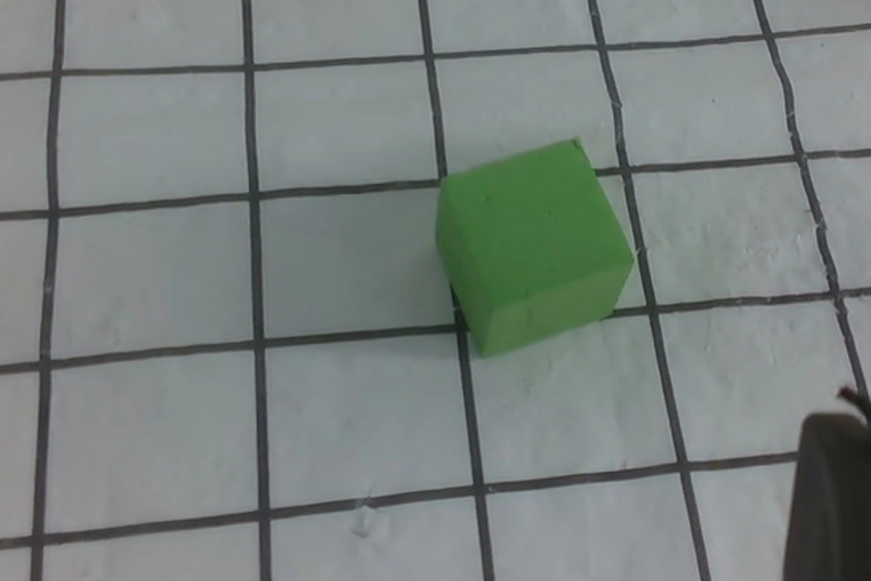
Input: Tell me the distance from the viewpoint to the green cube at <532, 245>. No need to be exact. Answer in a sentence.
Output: Along the camera's viewing axis, the green cube at <532, 245> is 27 centimeters out.
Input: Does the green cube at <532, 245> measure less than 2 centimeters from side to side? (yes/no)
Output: no
